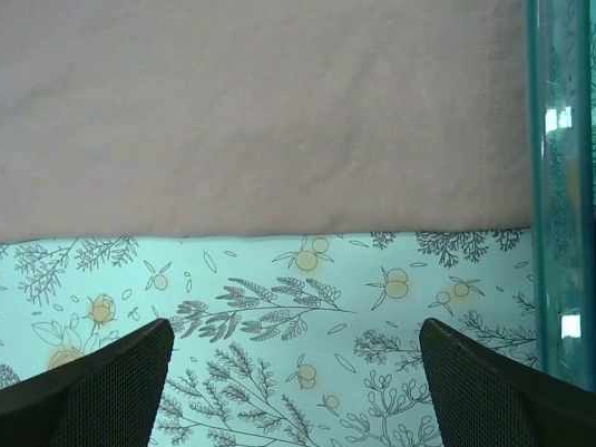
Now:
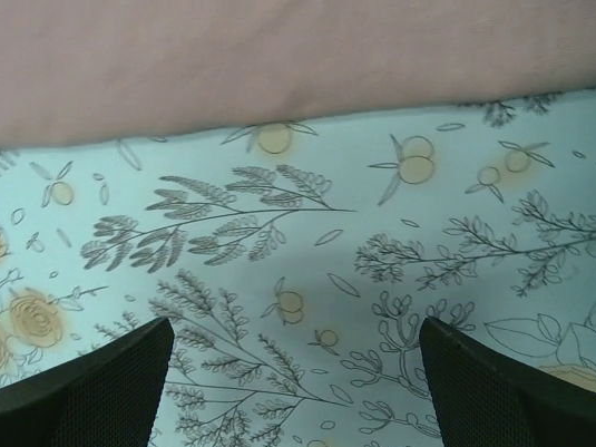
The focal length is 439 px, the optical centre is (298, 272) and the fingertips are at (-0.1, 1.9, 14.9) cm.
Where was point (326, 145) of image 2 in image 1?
[339, 268]
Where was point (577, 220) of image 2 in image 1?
[502, 331]
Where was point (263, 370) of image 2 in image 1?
[282, 423]
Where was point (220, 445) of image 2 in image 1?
out of view
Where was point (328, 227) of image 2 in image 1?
[336, 322]
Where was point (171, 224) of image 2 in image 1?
[230, 310]
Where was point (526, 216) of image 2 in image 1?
[468, 326]
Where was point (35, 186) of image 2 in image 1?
[143, 276]
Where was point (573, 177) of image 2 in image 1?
[497, 303]
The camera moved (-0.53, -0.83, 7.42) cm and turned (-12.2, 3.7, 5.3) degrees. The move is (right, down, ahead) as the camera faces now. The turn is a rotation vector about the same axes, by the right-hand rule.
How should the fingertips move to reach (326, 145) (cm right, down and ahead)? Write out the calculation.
In image 1: (339, 268)
Lens distortion: small
Corrected for the turn = (339, 268) rotated by (12.2, -3.7, -5.3) degrees = (306, 171)
Parallax in y = 171 - 145 = 26 px
Pixels from centre = 171 - 272 = -101 px
Depth = (focal length × move down - pixels from centre × move ahead) / parallax = (439 × (-0.83) - (-101) × 7.42) / 26 = (-364.37 - (-749.42)) / 26 = 385.05 / 26 = 14.8 cm
Right of the camera = (x - centre x) × depth / focal length = (326 - 298) × 14.8 / 439 = 0.9 cm
Down from the camera = (y - centre y) × depth / focal length = (145 - 272) × 14.8 / 439 = -4.3 cm
From the fingertips = (right, down, depth) - fingertips = (0.9, -4.3, 14.8) - (-0.1, 1.9, 14.9) = (1.0, -6.2, -0.1) cm
Between the fingers? no
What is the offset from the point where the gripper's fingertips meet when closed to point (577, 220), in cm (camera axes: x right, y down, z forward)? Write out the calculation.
In image 1: (502, 331)
Lens distortion: small
Corrected for the turn = (502, 331) rotated by (12.2, -3.7, -5.3) degrees = (468, 220)
Parallax in x = 468 - 577 = -109 px
Pixels from centre = 468 - 298 = 170 px
Depth = (focal length × move right - pixels from centre × move ahead) / parallax = (439 × (-0.53) - 170 × 7.42) / (-109) = (-232.67 - 1261.4) / (-109) = -1494.07 / (-109) = 13.7 cm
Right of the camera = (x - centre x) × depth / focal length = (577 - 298) × 13.7 / 439 = 8.7 cm
Down from the camera = (y - centre y) × depth / focal length = (220 - 272) × 13.7 / 439 = -1.6 cm
From the fingertips = (right, down, depth) - fingertips = (8.7, -1.6, 13.7) - (-0.1, 1.9, 14.9) = (8.8, -3.5, -1.2) cm
Between the fingers? no
